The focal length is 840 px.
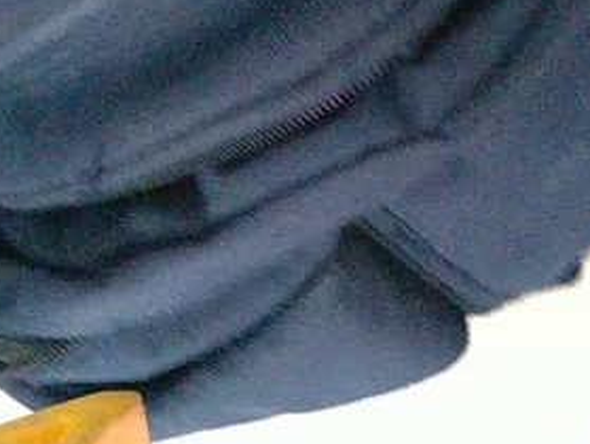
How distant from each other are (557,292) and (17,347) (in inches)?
5.44

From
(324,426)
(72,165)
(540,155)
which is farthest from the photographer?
(324,426)

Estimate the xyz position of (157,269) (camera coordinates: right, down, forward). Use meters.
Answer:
(-0.029, 0.010, 0.184)

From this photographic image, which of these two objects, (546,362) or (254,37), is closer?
(254,37)

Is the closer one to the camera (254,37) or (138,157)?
(254,37)

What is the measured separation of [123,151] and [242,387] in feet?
0.193

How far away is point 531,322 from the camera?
21.1 cm

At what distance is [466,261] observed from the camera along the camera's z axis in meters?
0.174

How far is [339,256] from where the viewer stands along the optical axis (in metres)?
0.167

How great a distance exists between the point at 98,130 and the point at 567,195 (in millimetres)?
103

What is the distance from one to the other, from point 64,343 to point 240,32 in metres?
0.099

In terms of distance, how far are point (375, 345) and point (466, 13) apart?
0.072 meters

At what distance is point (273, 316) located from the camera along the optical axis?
17.6 centimetres

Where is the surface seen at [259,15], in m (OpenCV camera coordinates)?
(-0.007, -0.038, 0.152)

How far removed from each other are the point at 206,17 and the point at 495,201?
2.68 inches

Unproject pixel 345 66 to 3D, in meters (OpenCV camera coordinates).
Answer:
(0.009, -0.027, 0.145)

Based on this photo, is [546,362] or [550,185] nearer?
[550,185]

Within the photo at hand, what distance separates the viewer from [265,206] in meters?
0.167

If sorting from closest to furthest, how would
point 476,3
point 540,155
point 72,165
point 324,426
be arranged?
point 476,3 < point 540,155 < point 72,165 < point 324,426

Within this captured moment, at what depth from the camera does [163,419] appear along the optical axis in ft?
0.692

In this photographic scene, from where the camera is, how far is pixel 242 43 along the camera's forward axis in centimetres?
15.6

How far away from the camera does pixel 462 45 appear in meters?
0.137

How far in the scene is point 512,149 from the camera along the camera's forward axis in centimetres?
16.0
